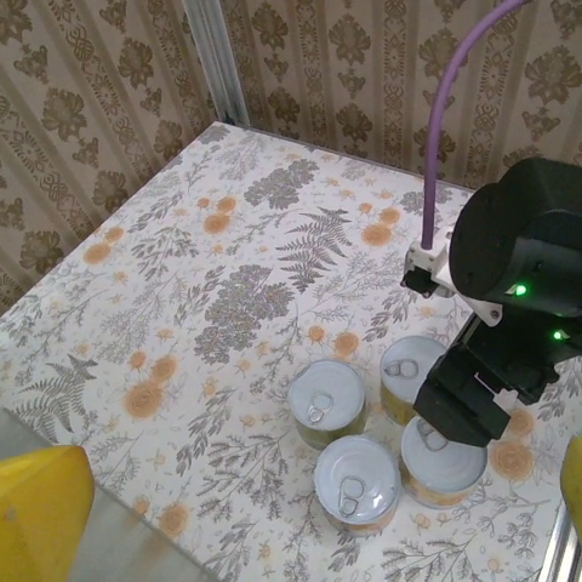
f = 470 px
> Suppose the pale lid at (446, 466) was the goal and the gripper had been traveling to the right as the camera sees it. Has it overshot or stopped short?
Stopped short
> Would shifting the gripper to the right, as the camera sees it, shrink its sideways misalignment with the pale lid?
Yes
